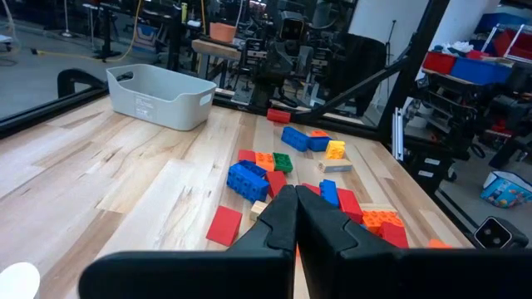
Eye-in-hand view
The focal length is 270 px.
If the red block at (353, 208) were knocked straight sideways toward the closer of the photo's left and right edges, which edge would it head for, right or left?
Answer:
right
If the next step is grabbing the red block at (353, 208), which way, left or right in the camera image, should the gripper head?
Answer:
right
